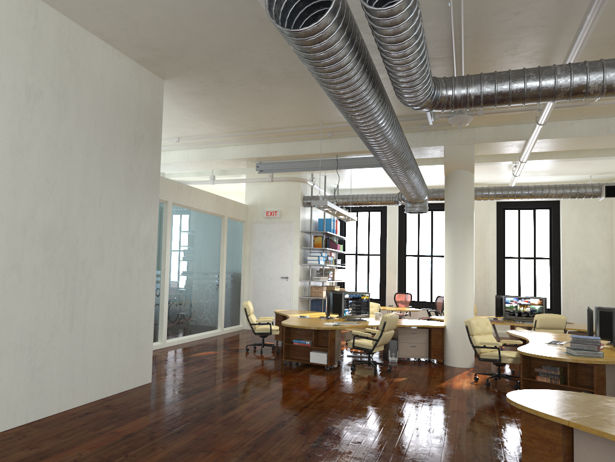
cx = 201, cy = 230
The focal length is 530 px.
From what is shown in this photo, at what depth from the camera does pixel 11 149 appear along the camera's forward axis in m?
5.30

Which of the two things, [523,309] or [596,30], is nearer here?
[596,30]

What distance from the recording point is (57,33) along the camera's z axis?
232 inches

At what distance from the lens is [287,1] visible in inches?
162

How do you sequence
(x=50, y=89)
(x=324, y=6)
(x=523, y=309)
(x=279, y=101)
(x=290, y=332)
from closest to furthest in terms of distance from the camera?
(x=324, y=6) → (x=50, y=89) → (x=279, y=101) → (x=290, y=332) → (x=523, y=309)

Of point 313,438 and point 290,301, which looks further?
point 290,301

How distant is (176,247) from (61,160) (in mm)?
5891

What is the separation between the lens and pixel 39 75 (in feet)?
18.5

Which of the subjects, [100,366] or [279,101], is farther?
[279,101]

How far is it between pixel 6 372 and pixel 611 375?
7.38 metres

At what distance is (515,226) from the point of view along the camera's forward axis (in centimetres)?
2219

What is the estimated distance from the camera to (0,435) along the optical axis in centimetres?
508

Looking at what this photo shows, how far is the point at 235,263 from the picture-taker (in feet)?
47.8

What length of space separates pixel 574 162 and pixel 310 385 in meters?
9.27

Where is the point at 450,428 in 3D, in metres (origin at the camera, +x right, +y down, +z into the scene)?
(2.75, 2.18, 5.88)

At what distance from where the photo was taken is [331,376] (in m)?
8.56

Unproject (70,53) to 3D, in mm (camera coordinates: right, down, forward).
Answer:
(-1494, -2024, 6095)

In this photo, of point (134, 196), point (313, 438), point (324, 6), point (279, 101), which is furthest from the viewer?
point (279, 101)

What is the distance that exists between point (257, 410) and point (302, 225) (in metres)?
8.93

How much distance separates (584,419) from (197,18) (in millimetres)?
5078

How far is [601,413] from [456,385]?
470cm

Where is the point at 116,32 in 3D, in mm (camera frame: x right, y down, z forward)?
(-1019, -2376, 6395)

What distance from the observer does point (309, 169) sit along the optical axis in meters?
11.7
